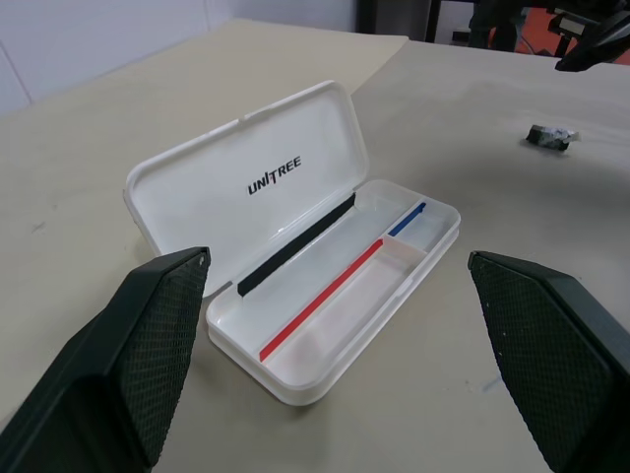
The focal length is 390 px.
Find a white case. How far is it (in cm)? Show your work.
Pixel: (307, 320)
Edge pixels: (203, 135), (381, 326)
Size in pixels = √((381 - 203)² + (326 - 135)²) = 261 px
Physical size ≈ 15.2 cm
Depth = focal length × physical size / size in pixels = 390 × 15.2 / 261 = 22.7 cm
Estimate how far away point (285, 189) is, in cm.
28.3
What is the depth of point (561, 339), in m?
0.067
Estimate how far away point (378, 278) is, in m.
0.267
